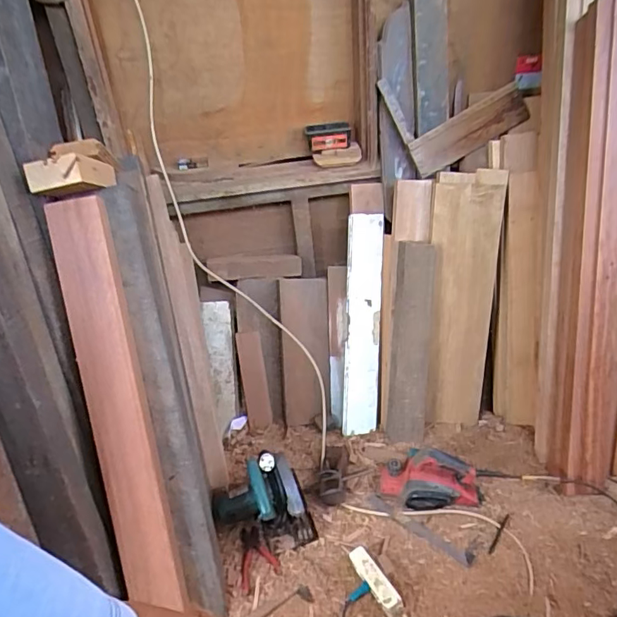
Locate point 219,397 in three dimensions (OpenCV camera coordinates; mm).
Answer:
(-296, 294, 1650)

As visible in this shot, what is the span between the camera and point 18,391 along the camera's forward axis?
87.1cm

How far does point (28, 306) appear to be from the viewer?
914 millimetres

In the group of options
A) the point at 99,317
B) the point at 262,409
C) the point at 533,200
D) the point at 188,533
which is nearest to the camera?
the point at 99,317

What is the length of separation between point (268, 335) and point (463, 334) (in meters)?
0.62

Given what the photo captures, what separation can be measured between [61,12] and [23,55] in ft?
0.80

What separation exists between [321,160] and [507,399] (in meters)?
0.97

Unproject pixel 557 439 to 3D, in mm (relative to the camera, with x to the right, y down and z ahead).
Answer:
(694, 365, 1386)

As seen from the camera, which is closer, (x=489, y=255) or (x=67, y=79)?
(x=67, y=79)

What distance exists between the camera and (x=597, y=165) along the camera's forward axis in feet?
4.25

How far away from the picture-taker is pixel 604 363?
51.15 inches

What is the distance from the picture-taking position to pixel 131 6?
1115 mm

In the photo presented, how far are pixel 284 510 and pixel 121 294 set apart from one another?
667 mm

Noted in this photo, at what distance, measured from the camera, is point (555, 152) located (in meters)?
1.45

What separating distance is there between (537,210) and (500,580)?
1.01 m

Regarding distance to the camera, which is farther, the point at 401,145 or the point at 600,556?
the point at 401,145

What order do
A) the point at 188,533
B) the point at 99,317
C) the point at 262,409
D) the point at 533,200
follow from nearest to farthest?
the point at 99,317 < the point at 188,533 < the point at 533,200 < the point at 262,409

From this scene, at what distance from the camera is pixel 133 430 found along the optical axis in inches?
40.94

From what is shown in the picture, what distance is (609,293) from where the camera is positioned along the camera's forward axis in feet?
4.22

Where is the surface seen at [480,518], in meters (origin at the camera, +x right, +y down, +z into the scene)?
(0.449, 0.548, 1.303)

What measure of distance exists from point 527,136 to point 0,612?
170.2cm

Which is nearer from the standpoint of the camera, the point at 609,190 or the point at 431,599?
the point at 431,599

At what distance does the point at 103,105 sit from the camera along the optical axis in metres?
1.21
